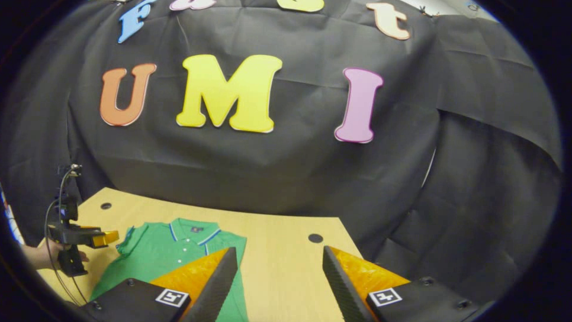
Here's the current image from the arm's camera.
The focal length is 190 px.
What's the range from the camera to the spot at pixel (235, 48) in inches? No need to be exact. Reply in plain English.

From the viewpoint of this photo, the spot at pixel (235, 48) is 22 inches away.

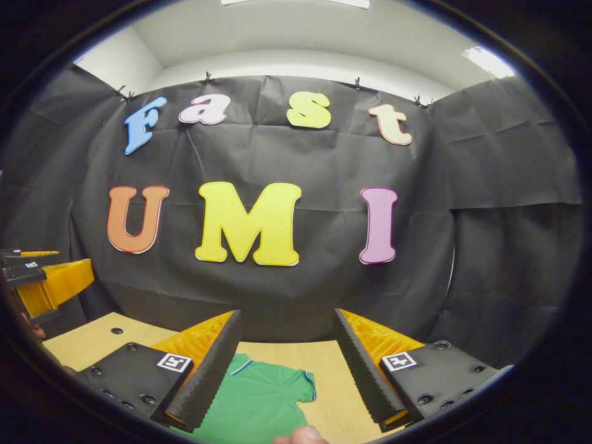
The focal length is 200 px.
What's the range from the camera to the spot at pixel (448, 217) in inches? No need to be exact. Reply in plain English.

From the viewpoint of this photo, the spot at pixel (448, 217) is 28 inches away.

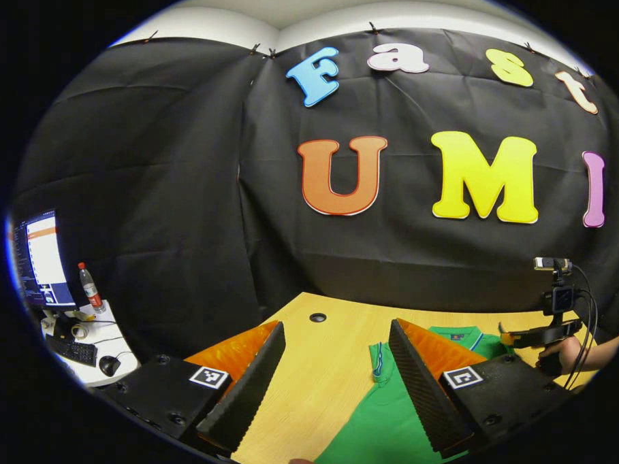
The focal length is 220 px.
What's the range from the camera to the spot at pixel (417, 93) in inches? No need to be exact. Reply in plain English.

From the viewpoint of this photo, the spot at pixel (417, 93) is 20 inches away.

